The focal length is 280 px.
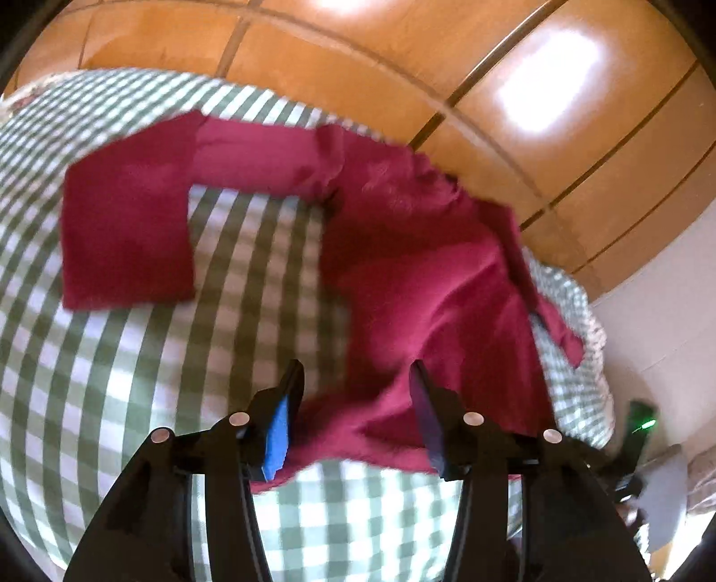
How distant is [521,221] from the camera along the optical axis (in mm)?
605

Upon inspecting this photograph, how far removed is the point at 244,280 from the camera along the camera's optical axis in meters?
0.17

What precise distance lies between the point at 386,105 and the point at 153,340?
461 mm

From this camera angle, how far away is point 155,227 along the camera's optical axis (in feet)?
0.48

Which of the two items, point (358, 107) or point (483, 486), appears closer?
point (483, 486)

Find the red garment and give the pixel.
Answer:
(425, 291)

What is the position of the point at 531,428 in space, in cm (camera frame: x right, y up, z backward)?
(21.3, -15.7, -26.3)

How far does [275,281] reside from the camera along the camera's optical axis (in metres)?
0.19

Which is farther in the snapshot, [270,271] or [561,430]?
[561,430]

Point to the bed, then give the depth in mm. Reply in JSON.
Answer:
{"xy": [134, 381], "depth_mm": 105}

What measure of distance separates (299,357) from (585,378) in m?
0.77

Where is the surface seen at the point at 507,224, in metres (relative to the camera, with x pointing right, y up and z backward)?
(0.268, 0.136, -0.432)

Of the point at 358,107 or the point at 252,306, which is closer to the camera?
the point at 252,306

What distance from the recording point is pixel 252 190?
21.4 cm

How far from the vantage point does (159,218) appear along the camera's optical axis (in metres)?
0.15

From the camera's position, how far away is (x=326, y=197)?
256mm

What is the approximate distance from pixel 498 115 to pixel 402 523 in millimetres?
595

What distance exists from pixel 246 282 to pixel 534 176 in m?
0.63

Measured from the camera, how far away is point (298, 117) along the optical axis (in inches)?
12.44
